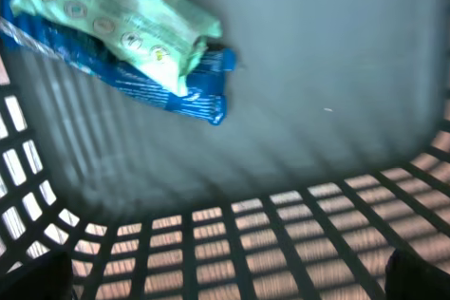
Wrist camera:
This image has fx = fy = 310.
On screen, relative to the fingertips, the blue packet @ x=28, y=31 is higher.
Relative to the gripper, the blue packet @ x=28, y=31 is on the left.
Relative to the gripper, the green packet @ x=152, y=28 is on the left.
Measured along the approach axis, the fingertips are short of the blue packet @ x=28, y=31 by 14.9 cm.
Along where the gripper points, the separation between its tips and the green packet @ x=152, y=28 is 14.8 cm.
